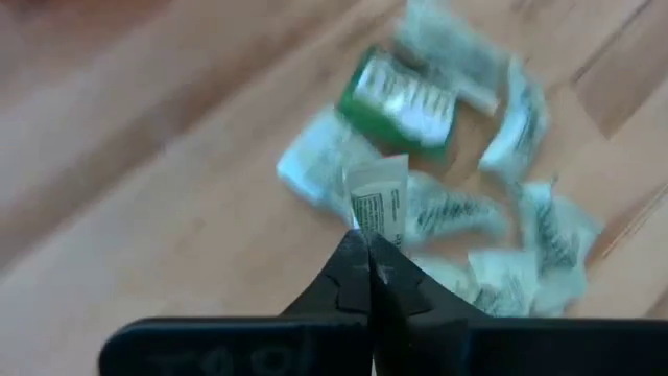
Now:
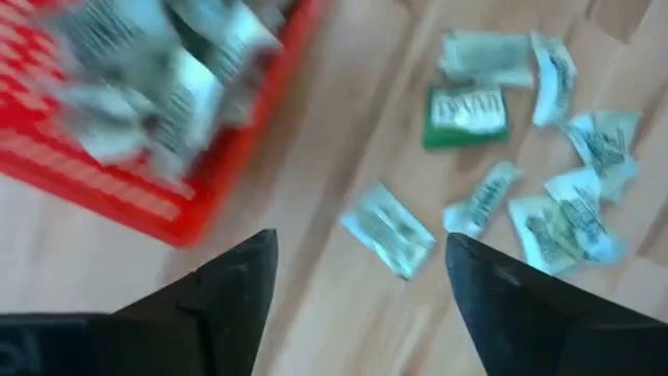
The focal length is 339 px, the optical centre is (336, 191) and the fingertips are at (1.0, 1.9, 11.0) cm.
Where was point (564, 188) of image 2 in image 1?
[492, 268]
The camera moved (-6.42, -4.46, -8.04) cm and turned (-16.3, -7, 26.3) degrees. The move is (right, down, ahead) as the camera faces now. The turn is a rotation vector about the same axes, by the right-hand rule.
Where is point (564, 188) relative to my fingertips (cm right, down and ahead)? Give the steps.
In image 1: (492, 268)
Lens distortion: small
Corrected for the turn = (492, 268) rotated by (16.3, 7, -26.3) degrees = (543, 83)
Disparity in y = 83 - 188 = -105 px
Pixels from centre = 83 - 191 = -108 px
Depth = (focal length × move down - pixels from centre × move ahead) / disparity = (339 × (-4.46) - (-108) × (-8.04)) / (-105) = (-1511.94 - 868.32) / (-105) = -2380.26 / (-105) = 22.7 cm
Right of the camera = (x - centre x) × depth / focal length = (564 - 336) × 22.7 / 339 = 15.3 cm
Down from the camera = (y - centre y) × depth / focal length = (188 - 191) × 22.7 / 339 = -0.2 cm
From the fingertips = (right, down, depth) - fingertips = (15.3, -0.2, 22.7) - (1.0, 1.9, 11.0) = (14.3, -2.1, 11.7) cm
Would the fingertips close on that exact spot? no
